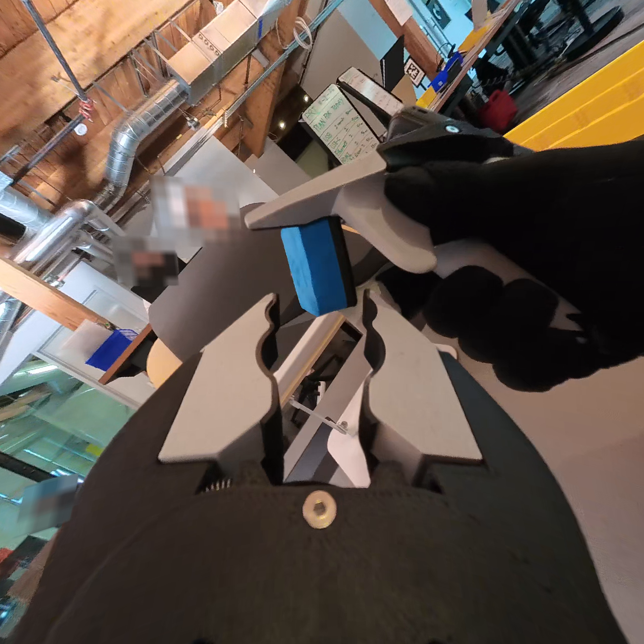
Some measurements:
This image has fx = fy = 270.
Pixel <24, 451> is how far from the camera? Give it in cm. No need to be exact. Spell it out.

three hundred eighty-eight centimetres

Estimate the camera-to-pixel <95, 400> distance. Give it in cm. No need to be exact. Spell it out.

four hundred fourteen centimetres

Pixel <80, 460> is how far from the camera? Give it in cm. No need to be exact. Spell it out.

four hundred fourteen centimetres

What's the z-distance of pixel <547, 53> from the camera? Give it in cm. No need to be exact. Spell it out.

two hundred eighty-seven centimetres

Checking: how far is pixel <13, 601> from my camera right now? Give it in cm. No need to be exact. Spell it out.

three hundred eighteen centimetres

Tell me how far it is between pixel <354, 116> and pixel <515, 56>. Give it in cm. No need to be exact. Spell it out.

three hundred twenty-one centimetres

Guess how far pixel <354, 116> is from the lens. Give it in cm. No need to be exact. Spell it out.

one hundred eighteen centimetres

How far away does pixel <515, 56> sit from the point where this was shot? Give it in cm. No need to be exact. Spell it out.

two hundred eighty-nine centimetres

